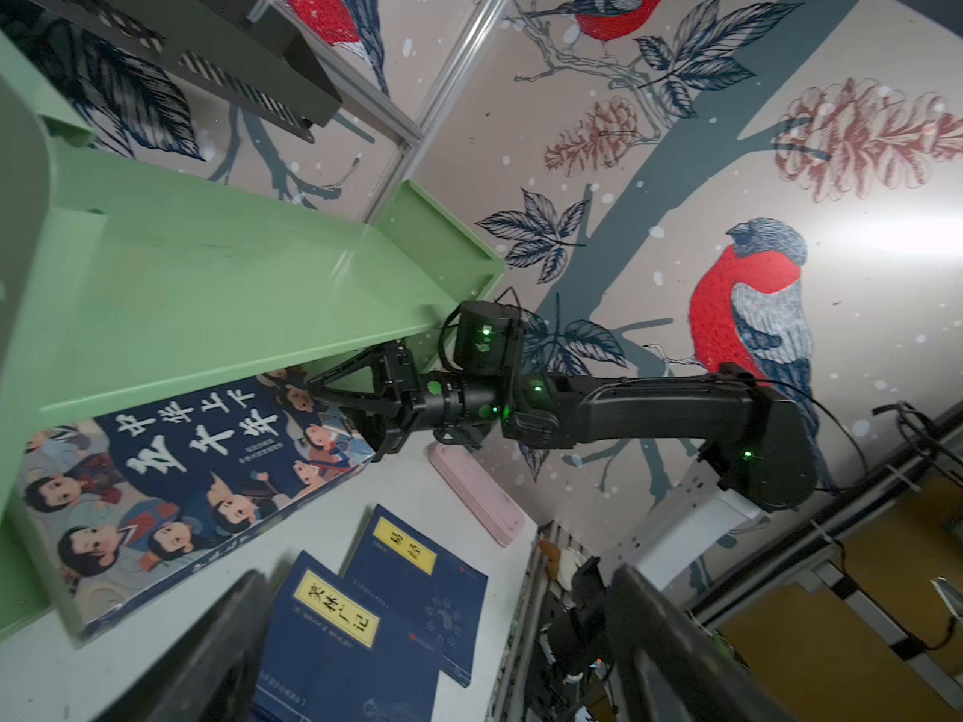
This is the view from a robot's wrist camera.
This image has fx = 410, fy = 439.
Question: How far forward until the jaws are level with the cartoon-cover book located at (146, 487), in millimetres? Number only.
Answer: 133

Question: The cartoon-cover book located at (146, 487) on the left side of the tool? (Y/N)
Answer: Y

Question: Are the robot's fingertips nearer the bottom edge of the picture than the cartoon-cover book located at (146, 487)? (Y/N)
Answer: Y

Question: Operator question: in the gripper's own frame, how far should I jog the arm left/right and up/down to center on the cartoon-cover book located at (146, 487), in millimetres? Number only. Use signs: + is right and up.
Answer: [-178, -97]

